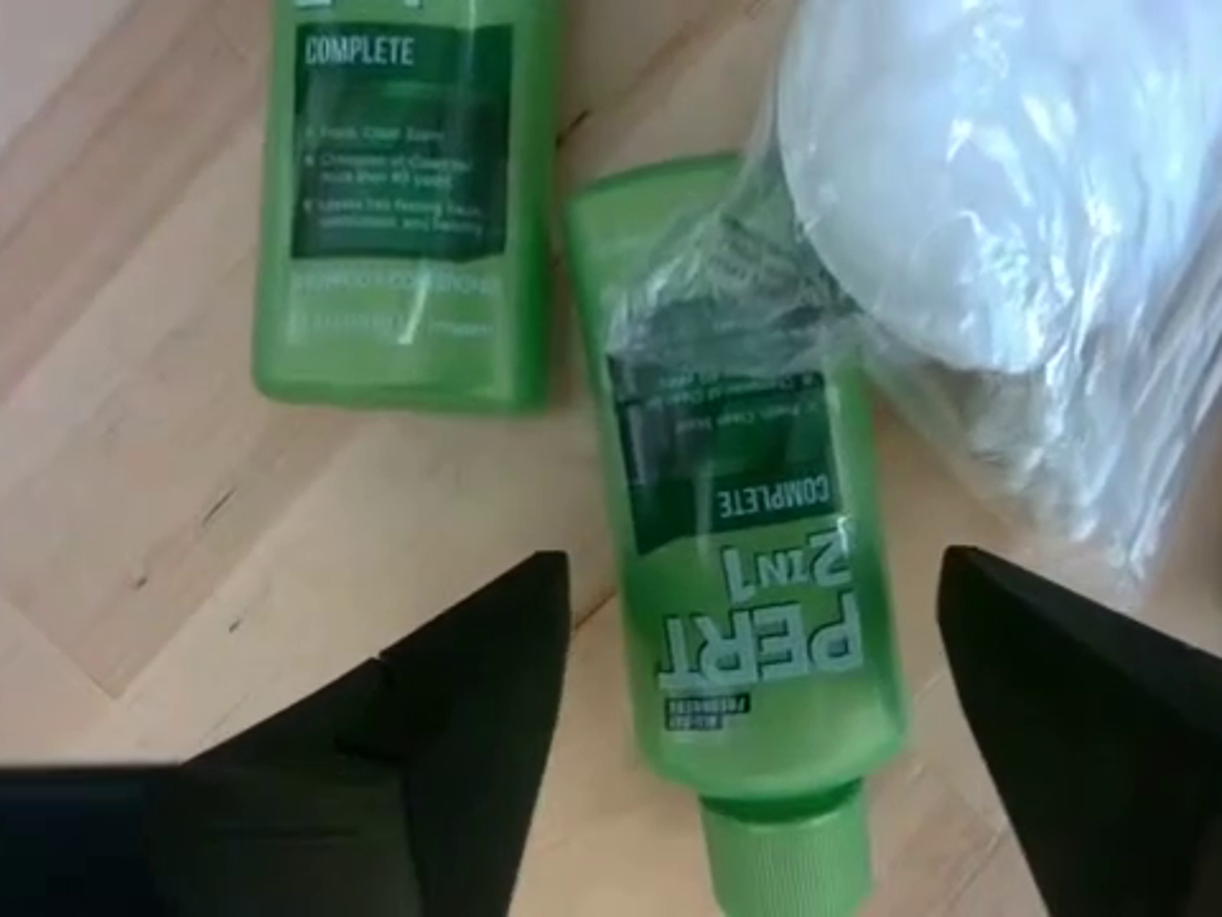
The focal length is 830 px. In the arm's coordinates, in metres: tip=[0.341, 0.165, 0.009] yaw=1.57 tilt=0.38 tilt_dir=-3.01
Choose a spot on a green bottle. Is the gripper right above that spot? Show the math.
Green bottle: pixel (737, 538)
Spot straight below the gripper: (772, 595)
Offset right in the image ≈ -0.005 m
Offset up in the image ≈ 0.008 m
Image right, in the arm's axes = (cos(yaw), sin(yaw)) = (cos(1.57), sin(1.57)) = (0.001, 1.000)
Image up, in the arm's axes = (-sin(yaw), cos(yaw)) = (-1.000, 0.001)
Move = offset right * image right + offset up * image up = -0.005 * (0.001, 1.000) + 0.008 * (-1.000, 0.001) = (-0.008, -0.005) m
Target = tip + move = (0.341, 0.165) + (-0.008, -0.005) = (0.333, 0.160) m
Length of the move = sqrt((-0.008)^2 + (-0.005)^2) = 0.009 m
Lined up (within 0.02 m)? 0.009 < 0.02, so yes
